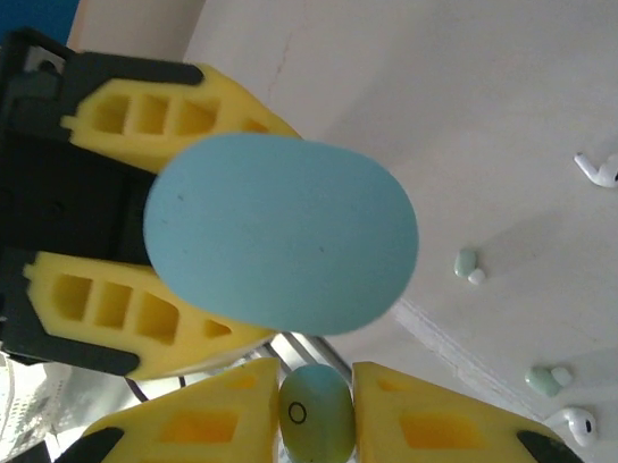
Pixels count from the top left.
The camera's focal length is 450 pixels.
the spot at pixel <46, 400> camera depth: 74.9 centimeters
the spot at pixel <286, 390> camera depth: 8.9 centimeters
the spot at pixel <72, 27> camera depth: 56.9 centimeters
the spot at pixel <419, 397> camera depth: 7.3 centimeters
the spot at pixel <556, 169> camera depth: 30.2 centimeters
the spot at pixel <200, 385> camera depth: 7.9 centimeters
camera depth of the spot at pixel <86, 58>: 11.7 centimeters
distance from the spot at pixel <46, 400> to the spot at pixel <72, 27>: 59.0 centimeters
